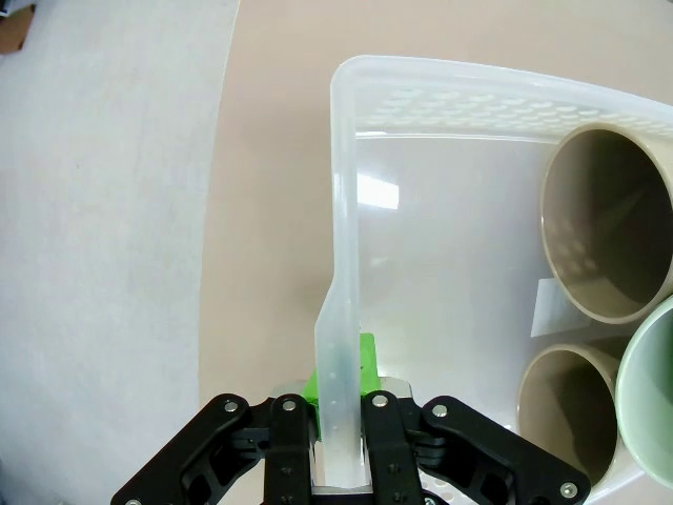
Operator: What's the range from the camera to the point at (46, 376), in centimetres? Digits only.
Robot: 160.0
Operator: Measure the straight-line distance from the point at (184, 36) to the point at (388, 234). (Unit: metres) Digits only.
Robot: 1.390
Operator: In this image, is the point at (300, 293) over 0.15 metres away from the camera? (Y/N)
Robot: Y
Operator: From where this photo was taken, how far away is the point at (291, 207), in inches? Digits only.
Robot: 10.8
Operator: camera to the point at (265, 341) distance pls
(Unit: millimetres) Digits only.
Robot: 296
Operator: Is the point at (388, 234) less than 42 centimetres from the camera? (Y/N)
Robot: Y
